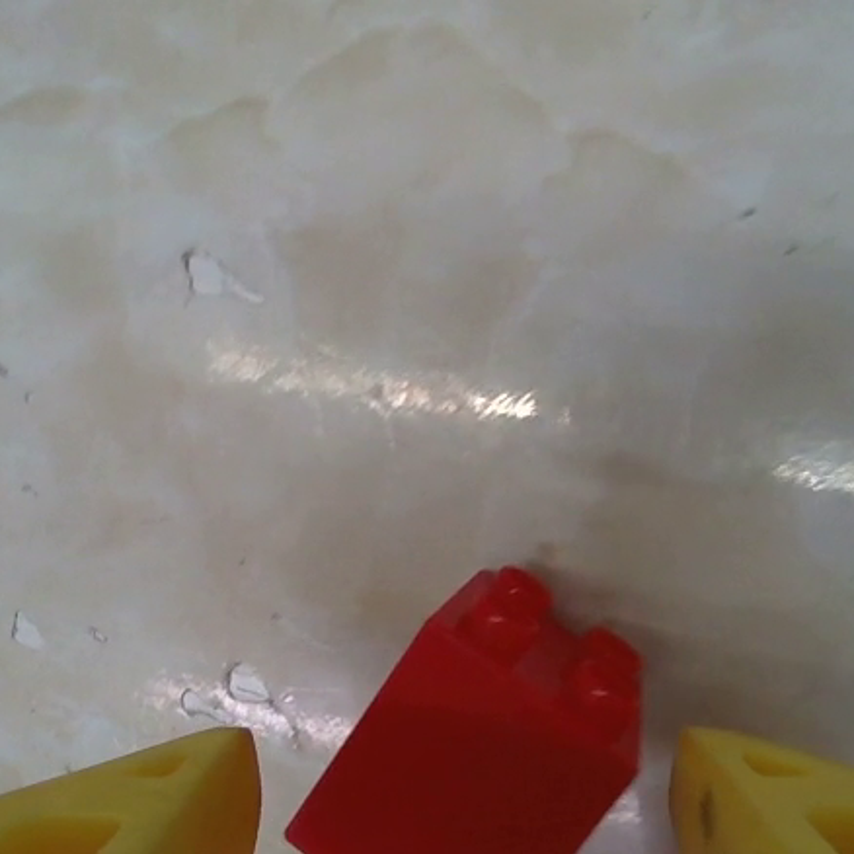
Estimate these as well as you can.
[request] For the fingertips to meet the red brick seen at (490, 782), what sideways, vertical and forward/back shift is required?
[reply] 0.3 centimeters to the right, 0.3 centimeters down and 0.0 centimeters back
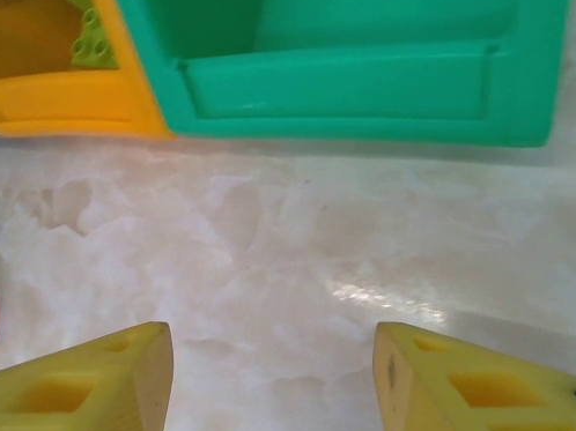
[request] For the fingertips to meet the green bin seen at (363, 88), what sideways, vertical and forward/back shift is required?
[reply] 2.6 centimeters to the right, 3.8 centimeters up and 5.7 centimeters forward
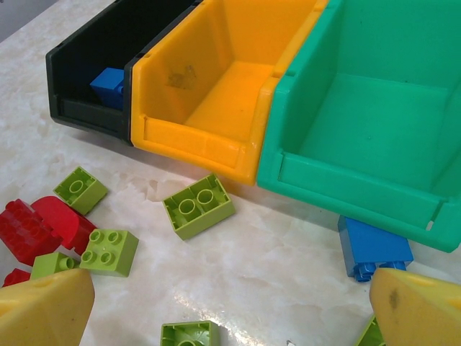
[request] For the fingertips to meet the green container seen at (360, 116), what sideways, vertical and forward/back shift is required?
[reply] 11.7 centimeters to the right, 1.1 centimeters up and 18.2 centimeters forward
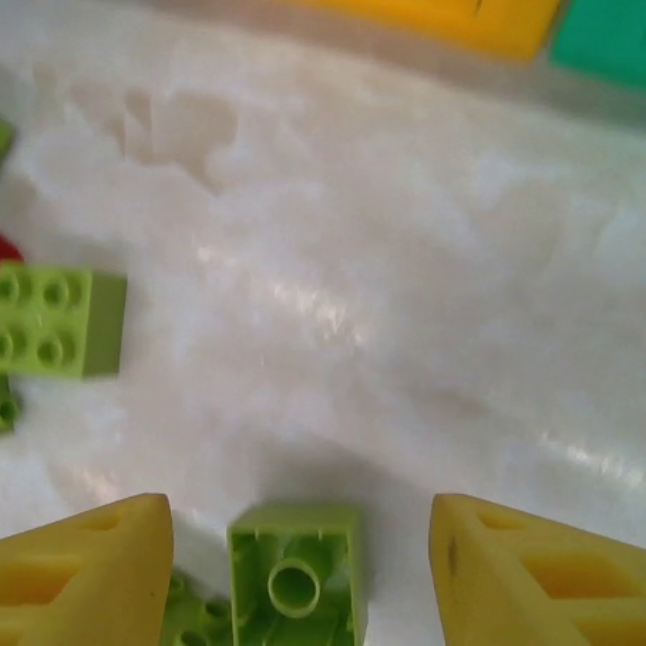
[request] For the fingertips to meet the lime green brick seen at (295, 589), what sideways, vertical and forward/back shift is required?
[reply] 0.1 centimeters to the left, 5.3 centimeters down and 2.8 centimeters forward
